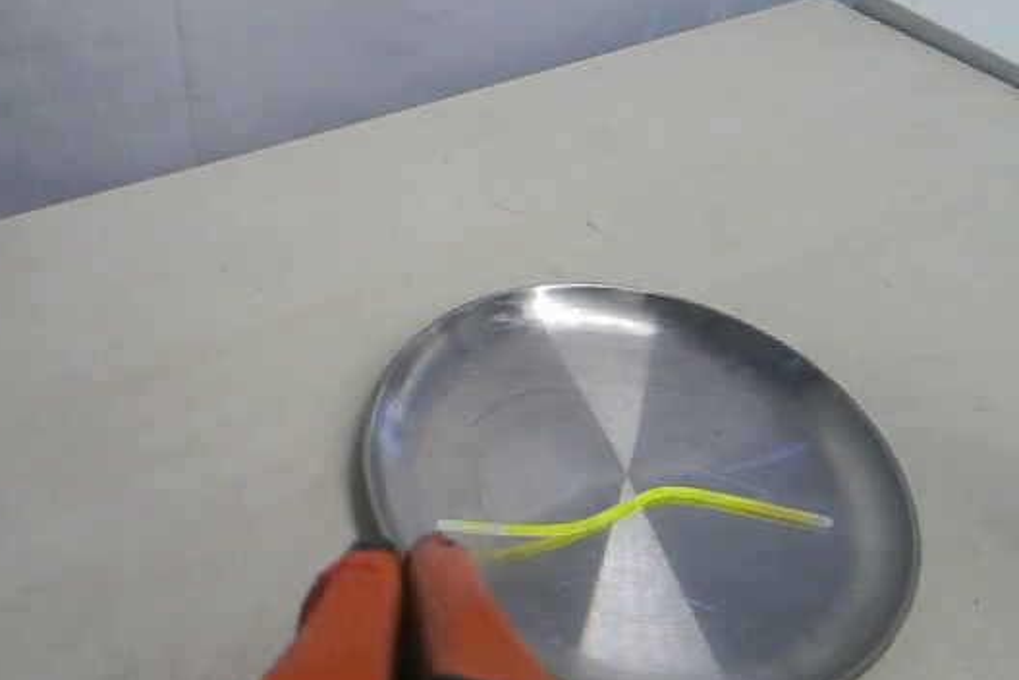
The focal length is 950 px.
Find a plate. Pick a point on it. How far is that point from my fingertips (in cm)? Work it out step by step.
Where the fingertips would meet: at (412, 607), depth ≈ 12.0 cm
Plate: at (545, 404), depth ≈ 49.8 cm
Ahead = object depth - fingertip depth = 49.8 - 12.0 = 37.8 cm
Right of the fingertips ≈ 7.5 cm
Down from the fingertips ≈ -0.5 cm
Distance = √(ahead² + right² + down²) = √(37.8² + 7.5² + (-0.5)²) = 38.5 cm
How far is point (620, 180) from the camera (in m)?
0.67
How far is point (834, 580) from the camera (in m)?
0.42
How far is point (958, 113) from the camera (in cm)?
76.5
